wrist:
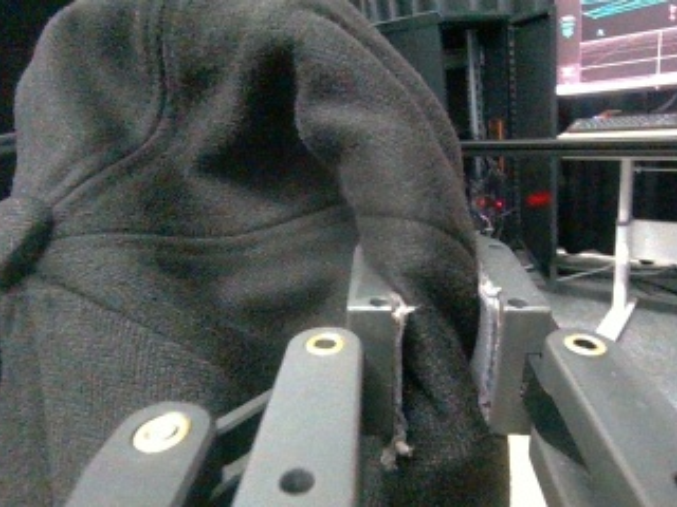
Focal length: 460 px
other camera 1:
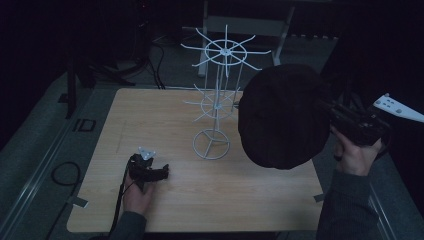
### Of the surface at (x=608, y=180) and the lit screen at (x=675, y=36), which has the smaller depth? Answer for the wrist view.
lit screen at (x=675, y=36)

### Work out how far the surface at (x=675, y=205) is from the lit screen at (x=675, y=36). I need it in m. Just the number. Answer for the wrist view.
0.66

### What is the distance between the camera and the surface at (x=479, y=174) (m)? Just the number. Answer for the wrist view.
2.15

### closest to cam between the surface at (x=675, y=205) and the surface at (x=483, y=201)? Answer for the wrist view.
surface at (x=675, y=205)

